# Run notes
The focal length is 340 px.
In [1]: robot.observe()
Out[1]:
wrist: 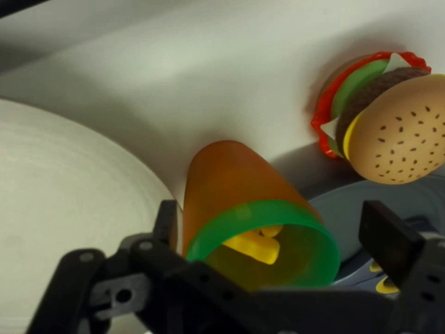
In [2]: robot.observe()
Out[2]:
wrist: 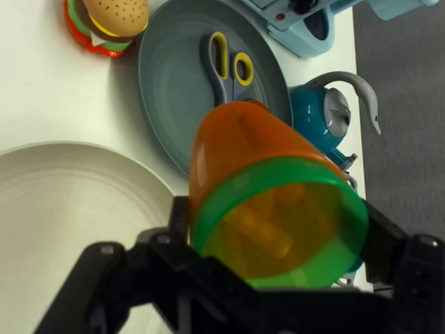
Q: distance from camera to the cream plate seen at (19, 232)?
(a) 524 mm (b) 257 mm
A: b
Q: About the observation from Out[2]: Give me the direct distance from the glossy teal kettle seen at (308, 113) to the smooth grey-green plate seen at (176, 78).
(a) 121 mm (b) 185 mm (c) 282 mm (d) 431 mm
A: b
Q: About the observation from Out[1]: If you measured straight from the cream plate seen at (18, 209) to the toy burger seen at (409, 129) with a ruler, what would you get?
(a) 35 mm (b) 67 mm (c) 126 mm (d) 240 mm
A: d
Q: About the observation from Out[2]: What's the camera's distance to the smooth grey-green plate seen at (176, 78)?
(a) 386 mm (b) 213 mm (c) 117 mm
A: a
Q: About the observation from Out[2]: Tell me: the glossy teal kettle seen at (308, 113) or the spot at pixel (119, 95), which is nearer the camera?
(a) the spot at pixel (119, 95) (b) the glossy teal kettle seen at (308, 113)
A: a
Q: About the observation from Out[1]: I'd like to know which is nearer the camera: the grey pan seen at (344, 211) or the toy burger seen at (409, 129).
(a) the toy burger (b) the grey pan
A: a
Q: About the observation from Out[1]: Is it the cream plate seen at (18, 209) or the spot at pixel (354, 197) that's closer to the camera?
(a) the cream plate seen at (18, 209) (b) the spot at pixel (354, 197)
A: a
